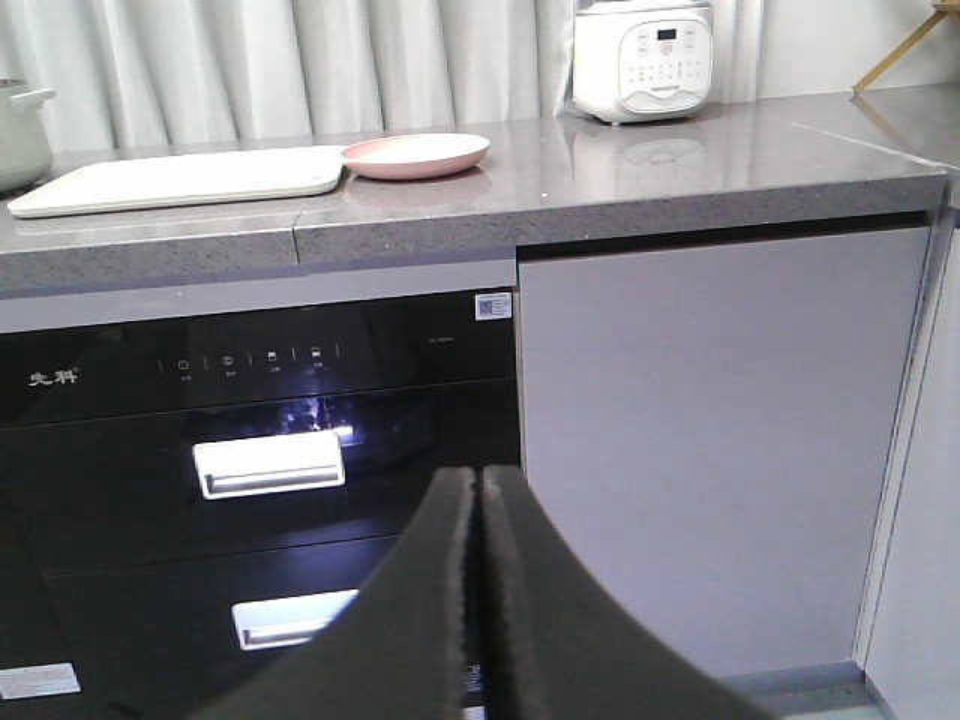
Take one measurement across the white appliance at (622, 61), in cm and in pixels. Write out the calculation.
Real size ≈ 21.4 cm
Opposite edges: (573, 61), (711, 61)
Size in pixels = 711 − 573 = 138 px
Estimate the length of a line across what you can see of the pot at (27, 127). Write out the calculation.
Real size ≈ 12.0 cm
Opposite edges: (27, 89), (27, 183)
Size in pixels = 183 − 89 = 94 px
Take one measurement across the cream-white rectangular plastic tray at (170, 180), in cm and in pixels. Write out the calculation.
Real size ≈ 37.7 cm
Opposite edges: (29, 192), (340, 167)
Size in pixels = √((340 − 29)² + (192 − 167)²) = 312 px
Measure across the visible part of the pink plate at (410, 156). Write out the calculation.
Real size ≈ 18.9 cm
Opposite edges: (342, 156), (483, 156)
Size in pixels = 483 − 342 = 141 px
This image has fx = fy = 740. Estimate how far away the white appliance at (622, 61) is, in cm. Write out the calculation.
Distance = focal length × real size ÷ size in pixels = 740 × 21.4 ÷ 138 = 114.8 cm
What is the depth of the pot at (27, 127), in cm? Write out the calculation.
Distance = focal length × real size ÷ size in pixels = 740 × 12.0 ÷ 94 = 94.5 cm
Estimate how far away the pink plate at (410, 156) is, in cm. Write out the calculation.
Distance = focal length × real size ÷ size in pixels = 740 × 18.9 ÷ 141 = 99.2 cm
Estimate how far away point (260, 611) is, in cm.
100.6
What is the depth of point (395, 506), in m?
0.947
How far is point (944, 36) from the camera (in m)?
1.339
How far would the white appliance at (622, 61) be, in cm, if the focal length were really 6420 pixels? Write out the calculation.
Distance = focal length × real size ÷ size in pixels = 6420 × 21.4 ÷ 138 = 995.6 cm
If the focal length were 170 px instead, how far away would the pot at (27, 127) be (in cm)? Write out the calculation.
Distance = focal length × real size ÷ size in pixels = 170 × 12.0 ÷ 94 = 21.7 cm
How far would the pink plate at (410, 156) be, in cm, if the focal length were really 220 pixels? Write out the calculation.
Distance = focal length × real size ÷ size in pixels = 220 × 18.9 ÷ 141 = 29.5 cm
